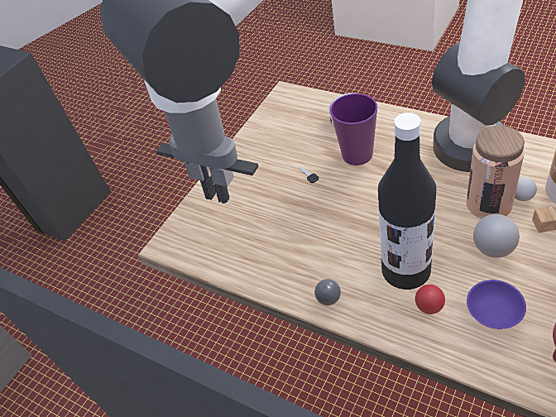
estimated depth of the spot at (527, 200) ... 907 millimeters
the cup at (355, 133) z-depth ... 967 millimeters
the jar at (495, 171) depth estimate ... 818 millimeters
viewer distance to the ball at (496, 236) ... 814 millimeters
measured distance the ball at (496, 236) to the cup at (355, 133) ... 295 millimeters
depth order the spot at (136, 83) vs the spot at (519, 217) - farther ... The spot at (136, 83)
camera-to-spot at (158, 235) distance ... 1006 millimeters
